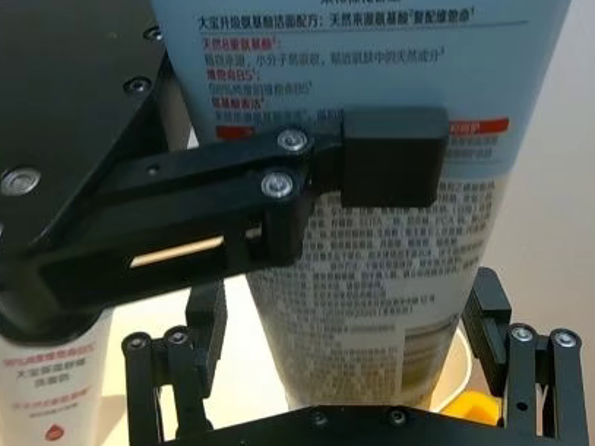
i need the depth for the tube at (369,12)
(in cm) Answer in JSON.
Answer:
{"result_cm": 8.9}
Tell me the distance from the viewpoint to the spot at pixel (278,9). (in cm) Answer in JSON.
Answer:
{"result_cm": 8.9}
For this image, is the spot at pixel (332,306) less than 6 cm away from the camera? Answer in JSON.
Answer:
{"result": false}
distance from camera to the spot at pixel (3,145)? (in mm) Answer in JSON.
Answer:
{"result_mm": 89}
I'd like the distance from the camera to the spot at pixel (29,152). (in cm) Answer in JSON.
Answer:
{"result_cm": 8.7}
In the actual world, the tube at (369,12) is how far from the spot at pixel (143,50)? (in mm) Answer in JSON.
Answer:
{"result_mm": 42}
